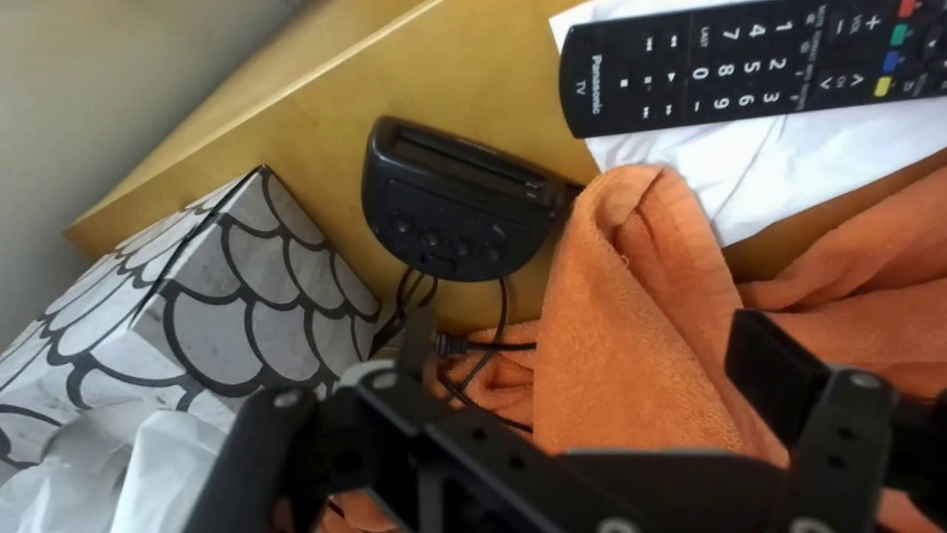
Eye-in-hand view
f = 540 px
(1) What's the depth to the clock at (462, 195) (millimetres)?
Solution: approximately 249 mm
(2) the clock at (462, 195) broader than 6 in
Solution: no
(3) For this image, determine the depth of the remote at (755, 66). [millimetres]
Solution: approximately 232 mm
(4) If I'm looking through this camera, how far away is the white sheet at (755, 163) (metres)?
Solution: approximately 0.261 m
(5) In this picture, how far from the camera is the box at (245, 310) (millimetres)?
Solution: approximately 236 mm
